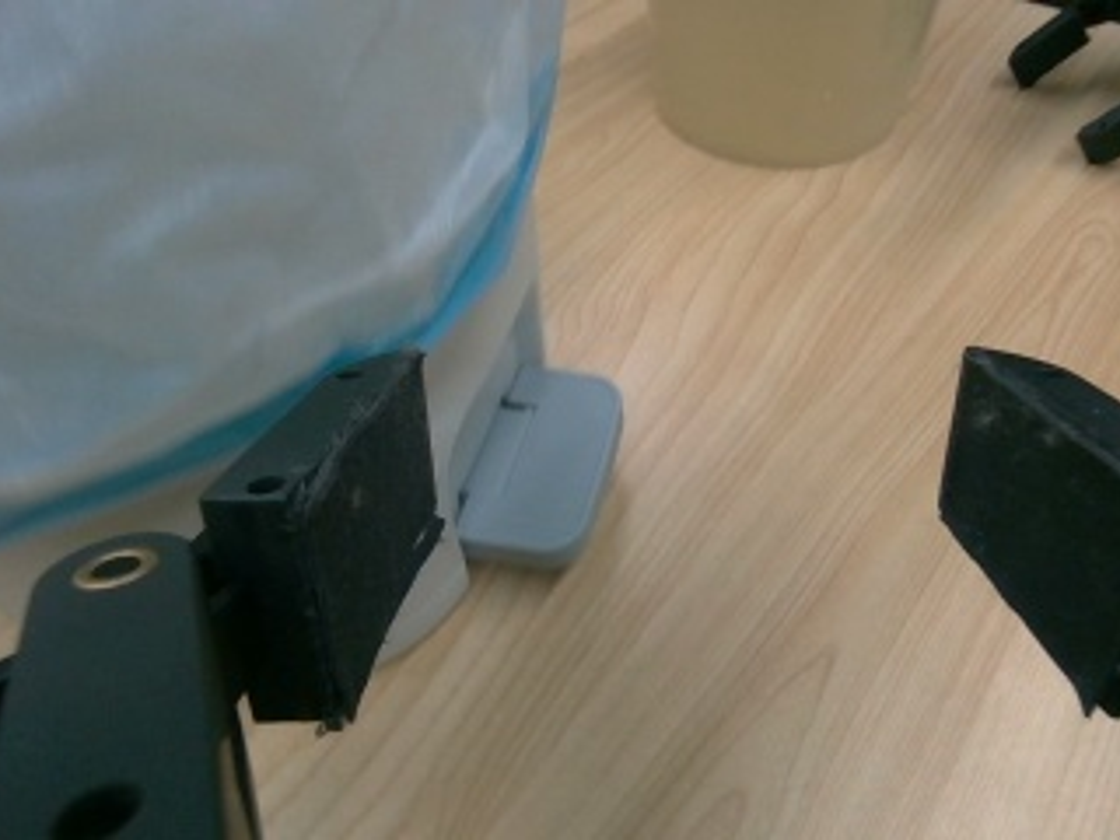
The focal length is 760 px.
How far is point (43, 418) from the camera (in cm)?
9.4
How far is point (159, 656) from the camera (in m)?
0.060
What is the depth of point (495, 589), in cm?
24.1
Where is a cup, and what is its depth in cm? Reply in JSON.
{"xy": [782, 71], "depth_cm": 34.3}
